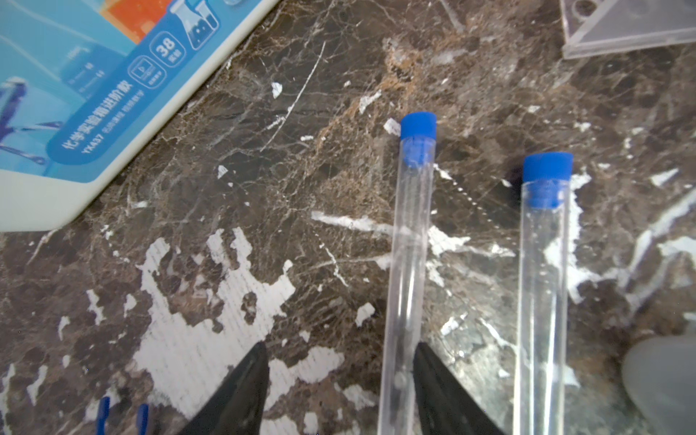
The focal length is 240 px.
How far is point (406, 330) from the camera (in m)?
0.111
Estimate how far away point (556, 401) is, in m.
0.099
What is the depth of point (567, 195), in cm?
9.7
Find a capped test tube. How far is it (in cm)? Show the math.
Location: (409, 245)
Edge pixels: (389, 272), (424, 275)
Size in the image = sqrt((424 - 389)**2 + (275 - 272)**2) = 35 px
True size ~ 1.6 cm
Depth = focal length * true size / size in the image = 240 * 1.6 / 35 = 11.0 cm
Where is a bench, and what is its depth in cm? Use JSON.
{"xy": [226, 180], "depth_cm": 13.5}
